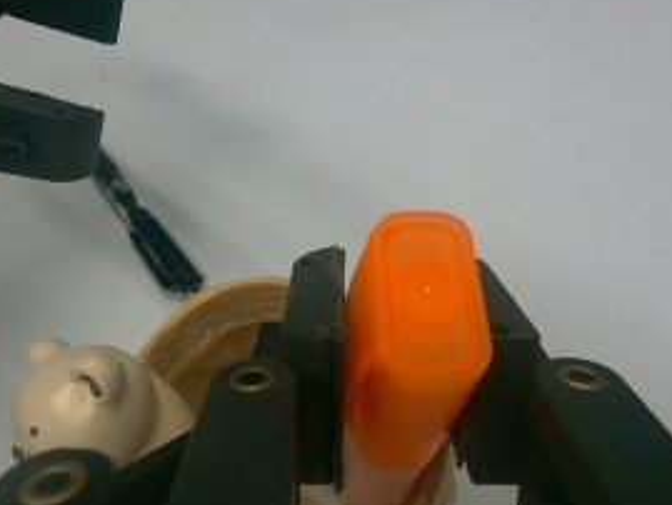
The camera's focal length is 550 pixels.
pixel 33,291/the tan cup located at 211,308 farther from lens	pixel 33,291
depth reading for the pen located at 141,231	247 mm
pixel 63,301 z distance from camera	242 mm
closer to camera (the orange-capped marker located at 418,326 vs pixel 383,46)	the orange-capped marker located at 418,326
